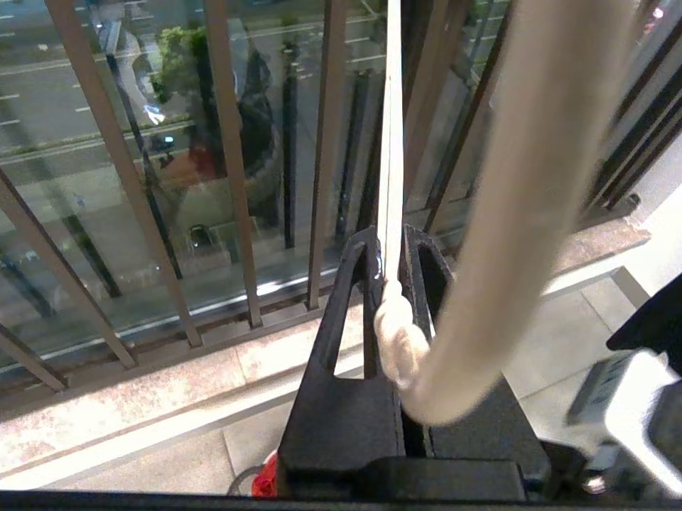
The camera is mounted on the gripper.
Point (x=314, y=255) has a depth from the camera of 92 cm.
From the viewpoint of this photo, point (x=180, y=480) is 109 cm away.
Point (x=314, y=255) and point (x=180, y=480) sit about 65 cm from each other.
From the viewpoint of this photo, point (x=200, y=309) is 97 cm away.
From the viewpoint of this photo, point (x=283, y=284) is 104 cm away.
